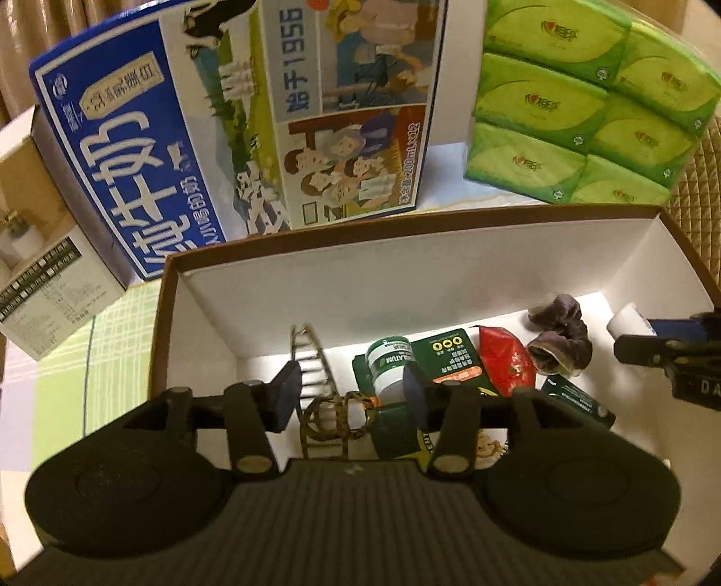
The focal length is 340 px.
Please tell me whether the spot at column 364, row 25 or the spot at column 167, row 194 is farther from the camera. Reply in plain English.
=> The spot at column 167, row 194 is further away.
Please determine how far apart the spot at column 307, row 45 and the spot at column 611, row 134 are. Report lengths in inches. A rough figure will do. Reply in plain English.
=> About 12in apart.
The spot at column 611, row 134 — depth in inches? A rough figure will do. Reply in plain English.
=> Looks like 9in.
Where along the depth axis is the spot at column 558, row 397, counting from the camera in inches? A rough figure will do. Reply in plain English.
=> It's 8in away.
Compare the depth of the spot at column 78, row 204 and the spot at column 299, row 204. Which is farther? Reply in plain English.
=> That's the spot at column 299, row 204.
